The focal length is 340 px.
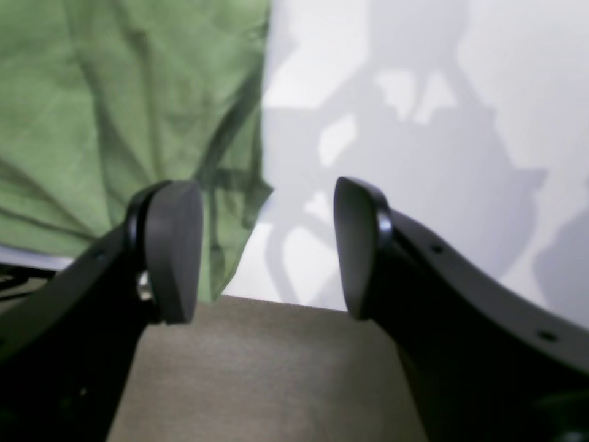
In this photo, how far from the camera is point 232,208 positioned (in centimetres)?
20.9

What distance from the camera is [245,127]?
197 millimetres

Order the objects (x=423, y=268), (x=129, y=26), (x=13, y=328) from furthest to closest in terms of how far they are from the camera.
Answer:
(x=129, y=26) > (x=423, y=268) > (x=13, y=328)

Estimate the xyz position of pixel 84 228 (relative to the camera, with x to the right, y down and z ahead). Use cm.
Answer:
(-13.7, 0.5, 20.7)

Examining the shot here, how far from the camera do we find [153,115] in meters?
0.192

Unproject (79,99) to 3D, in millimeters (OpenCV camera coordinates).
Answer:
(-129, -73, 190)

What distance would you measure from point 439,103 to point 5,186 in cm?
27.0

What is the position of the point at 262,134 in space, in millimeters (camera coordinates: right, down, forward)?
(-19, -51, 199)

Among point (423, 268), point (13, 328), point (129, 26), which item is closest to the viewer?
point (13, 328)

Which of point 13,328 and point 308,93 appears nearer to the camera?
point 13,328

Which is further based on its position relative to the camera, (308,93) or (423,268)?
(308,93)

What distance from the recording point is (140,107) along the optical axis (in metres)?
0.191

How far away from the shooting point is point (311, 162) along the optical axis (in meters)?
0.205

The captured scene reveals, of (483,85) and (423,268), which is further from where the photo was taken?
(483,85)

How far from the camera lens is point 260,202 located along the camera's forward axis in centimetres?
21.0

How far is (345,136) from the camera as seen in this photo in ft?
0.664

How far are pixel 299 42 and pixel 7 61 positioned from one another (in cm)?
16.9

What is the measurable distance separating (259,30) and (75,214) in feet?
0.518

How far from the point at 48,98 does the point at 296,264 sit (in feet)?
0.603

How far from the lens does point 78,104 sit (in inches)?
7.50

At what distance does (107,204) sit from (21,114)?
0.072 m

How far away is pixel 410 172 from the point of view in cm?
21.2

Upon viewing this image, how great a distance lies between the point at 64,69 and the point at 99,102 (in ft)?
0.087
